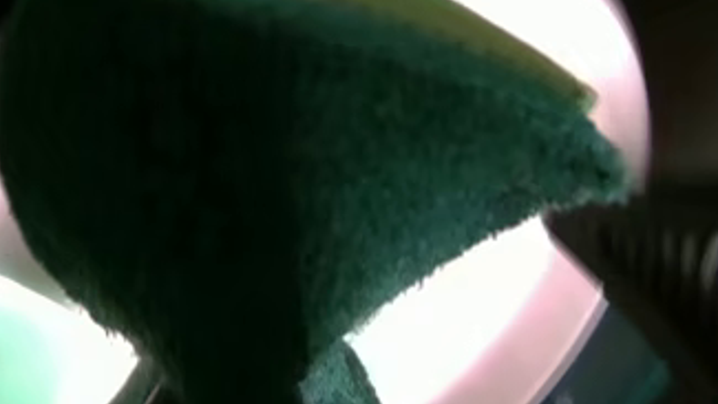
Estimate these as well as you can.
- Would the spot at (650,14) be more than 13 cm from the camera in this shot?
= Yes.
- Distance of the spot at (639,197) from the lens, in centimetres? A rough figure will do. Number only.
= 20
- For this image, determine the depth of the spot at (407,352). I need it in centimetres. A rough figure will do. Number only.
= 22
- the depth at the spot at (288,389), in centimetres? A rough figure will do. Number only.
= 8
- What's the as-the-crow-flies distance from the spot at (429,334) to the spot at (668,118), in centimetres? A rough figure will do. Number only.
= 9
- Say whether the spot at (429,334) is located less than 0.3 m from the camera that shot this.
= Yes.
